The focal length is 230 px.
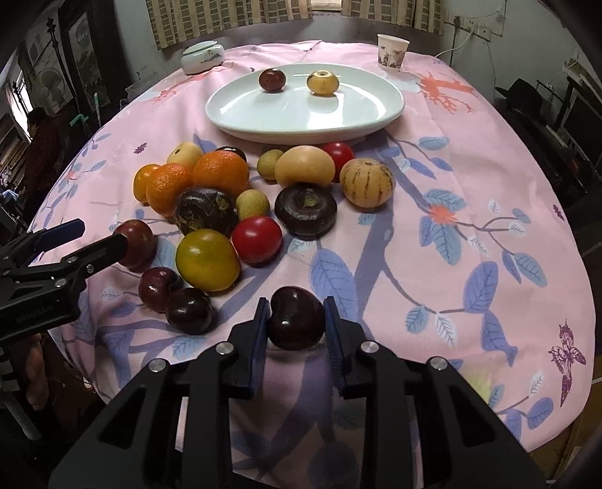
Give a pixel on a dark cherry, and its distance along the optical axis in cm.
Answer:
(297, 320), 10.4 cm

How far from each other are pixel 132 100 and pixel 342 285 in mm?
1364

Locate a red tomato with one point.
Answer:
(256, 239)

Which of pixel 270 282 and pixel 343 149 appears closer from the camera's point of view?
pixel 270 282

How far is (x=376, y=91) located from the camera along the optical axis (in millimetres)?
264

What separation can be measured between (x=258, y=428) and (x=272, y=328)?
0.175ft

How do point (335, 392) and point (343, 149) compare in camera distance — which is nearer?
point (335, 392)

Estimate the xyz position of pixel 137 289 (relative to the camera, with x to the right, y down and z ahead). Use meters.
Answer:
(-0.122, 0.033, 0.143)

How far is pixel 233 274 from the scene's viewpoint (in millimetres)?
136

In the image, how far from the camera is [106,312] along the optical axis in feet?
0.382

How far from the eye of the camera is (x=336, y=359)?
0.078 metres

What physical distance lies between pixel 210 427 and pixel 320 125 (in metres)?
0.269

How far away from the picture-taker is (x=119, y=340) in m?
0.104

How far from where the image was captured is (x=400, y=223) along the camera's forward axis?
163 mm

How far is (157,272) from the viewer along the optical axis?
0.136 metres

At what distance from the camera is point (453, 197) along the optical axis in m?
0.171

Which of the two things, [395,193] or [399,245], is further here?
[395,193]

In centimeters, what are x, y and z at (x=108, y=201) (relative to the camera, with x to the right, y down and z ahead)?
(-23.7, -5.5, 21.4)

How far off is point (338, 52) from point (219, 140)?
482 mm
